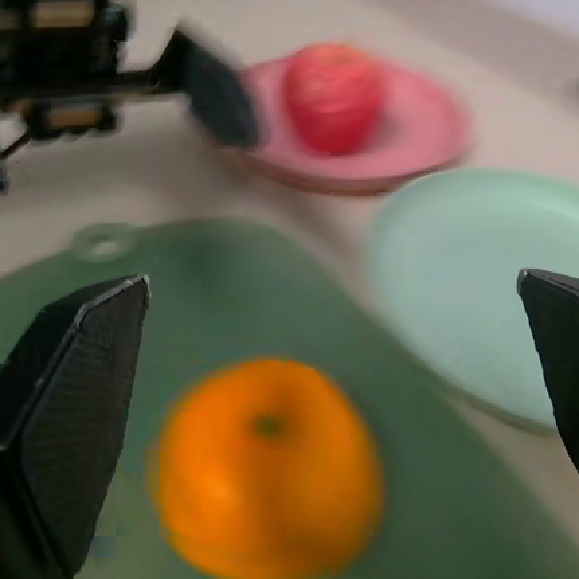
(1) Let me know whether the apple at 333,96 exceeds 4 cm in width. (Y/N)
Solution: Y
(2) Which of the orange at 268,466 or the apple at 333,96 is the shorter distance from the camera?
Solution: the orange
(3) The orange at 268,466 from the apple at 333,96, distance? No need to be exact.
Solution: 27 cm
